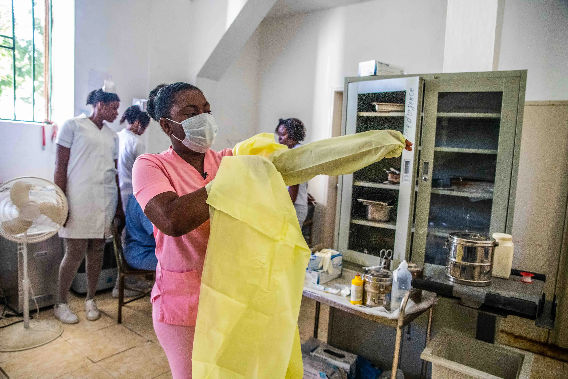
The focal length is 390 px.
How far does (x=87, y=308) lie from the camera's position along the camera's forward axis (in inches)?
121

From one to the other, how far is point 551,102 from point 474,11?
102 cm

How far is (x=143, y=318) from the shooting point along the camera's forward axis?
3143 mm

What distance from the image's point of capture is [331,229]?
177 inches

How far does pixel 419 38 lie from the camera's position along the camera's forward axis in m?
3.76

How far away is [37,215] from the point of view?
2566mm

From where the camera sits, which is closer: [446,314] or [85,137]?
[446,314]

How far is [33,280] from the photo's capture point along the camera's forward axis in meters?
3.02

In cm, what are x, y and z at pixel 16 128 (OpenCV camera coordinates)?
(-215, -49, 314)

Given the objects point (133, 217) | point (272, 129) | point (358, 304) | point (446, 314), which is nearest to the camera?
point (358, 304)

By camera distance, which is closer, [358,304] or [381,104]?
[358,304]

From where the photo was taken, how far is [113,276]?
11.7 feet

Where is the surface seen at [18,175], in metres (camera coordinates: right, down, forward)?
(-2.17, -0.12, 3.18)

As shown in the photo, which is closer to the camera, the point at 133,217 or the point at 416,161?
the point at 416,161

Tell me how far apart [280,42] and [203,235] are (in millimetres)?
4203

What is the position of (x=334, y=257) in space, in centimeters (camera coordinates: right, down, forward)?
(29, 39, 223)

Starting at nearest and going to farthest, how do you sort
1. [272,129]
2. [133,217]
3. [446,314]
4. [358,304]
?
[358,304] < [446,314] < [133,217] < [272,129]

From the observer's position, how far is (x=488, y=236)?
2057mm

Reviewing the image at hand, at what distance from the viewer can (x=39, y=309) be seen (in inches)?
123

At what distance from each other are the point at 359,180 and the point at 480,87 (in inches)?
34.0

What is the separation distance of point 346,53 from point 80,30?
2575mm

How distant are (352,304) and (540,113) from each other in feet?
7.35

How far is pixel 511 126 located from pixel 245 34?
103 inches
